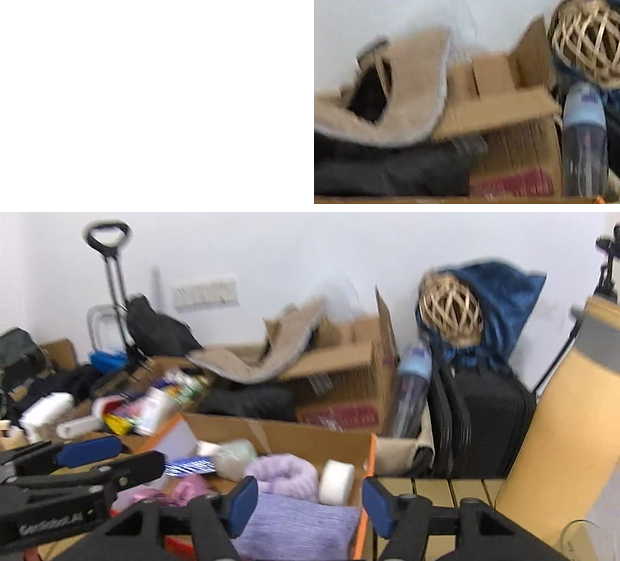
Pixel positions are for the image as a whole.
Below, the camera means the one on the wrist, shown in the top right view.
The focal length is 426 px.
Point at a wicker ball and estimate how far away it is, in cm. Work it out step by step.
Location: (594, 50)
Edges: (574, 72), (619, 11)
Apparent size = √((619 − 574)² + (72 − 11)²) = 76 px
Real size ≈ 16.2 cm
Distance = focal length × real size ÷ apparent size = 426 × 16.2 ÷ 76 = 90.8 cm
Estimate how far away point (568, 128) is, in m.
0.64
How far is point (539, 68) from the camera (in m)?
0.68
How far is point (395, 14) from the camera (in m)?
0.87
